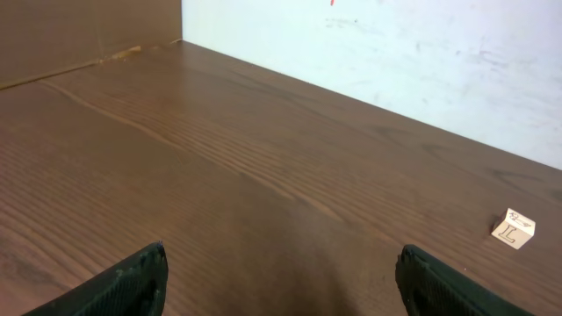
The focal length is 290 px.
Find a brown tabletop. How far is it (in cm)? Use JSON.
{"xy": [219, 175], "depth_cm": 34.8}
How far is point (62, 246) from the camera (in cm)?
24.5
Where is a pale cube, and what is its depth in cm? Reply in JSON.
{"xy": [515, 229], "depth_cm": 32.6}
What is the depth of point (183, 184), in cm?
32.6
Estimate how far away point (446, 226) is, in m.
0.344
